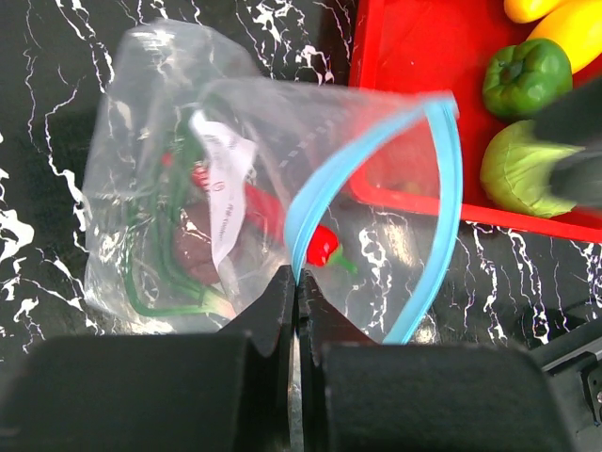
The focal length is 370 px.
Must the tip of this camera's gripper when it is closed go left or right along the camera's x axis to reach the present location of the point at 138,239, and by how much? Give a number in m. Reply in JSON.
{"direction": "left", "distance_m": 0.138}

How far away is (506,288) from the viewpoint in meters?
0.42

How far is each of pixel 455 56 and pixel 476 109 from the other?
6.3 cm

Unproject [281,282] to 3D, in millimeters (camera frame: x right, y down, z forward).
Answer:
(-7, 18, 127)

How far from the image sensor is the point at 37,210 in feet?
0.97

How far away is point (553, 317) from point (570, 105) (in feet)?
1.25

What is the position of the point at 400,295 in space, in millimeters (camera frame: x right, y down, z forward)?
(102, 69, 384)

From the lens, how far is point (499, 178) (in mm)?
363

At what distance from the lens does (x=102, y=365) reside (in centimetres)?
3.3

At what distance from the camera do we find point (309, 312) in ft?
0.33

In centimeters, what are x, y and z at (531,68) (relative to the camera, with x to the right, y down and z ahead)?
(22.4, -15.7, 35.3)

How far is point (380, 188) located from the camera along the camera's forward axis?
29.3 centimetres

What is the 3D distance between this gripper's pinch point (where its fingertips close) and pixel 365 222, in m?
0.23

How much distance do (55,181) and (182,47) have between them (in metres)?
0.16

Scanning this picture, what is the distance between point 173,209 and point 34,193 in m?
0.11

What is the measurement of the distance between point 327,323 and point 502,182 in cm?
33.7

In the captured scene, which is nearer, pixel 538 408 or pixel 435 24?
pixel 538 408

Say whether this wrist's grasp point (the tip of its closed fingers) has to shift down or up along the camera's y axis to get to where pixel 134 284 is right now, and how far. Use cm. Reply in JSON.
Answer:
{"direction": "down", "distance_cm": 2.8}

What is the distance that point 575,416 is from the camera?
0.45 meters

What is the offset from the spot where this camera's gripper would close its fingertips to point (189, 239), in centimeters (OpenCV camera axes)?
(-9.6, -1.0, 16.9)

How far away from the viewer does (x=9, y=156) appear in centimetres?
29.1

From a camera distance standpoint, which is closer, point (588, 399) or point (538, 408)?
point (538, 408)

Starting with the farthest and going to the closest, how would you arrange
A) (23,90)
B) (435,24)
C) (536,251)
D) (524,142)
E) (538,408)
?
(536,251)
(435,24)
(524,142)
(23,90)
(538,408)

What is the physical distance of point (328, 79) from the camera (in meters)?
0.36

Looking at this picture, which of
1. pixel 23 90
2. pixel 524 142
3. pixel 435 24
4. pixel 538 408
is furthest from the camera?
pixel 435 24

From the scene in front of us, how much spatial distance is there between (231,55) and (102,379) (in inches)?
13.78

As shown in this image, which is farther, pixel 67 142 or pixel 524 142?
pixel 524 142
